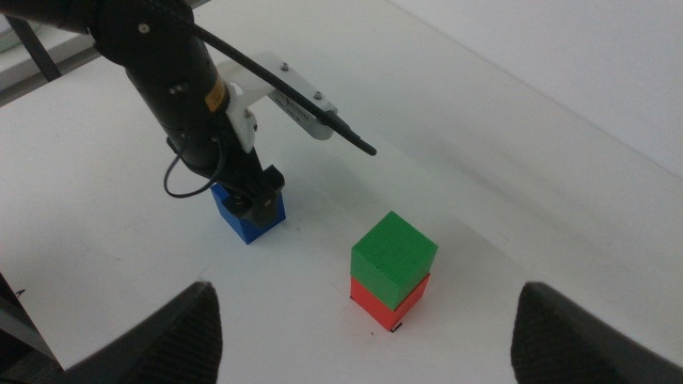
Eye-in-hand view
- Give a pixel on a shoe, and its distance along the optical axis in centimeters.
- I don't see the shoe anywhere in the frame.
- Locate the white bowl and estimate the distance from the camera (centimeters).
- This photo doesn't show any white bowl.
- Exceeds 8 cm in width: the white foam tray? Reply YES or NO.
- This image doesn't seem to have a white foam tray in it.
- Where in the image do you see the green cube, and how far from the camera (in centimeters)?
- [394, 254], 38 cm
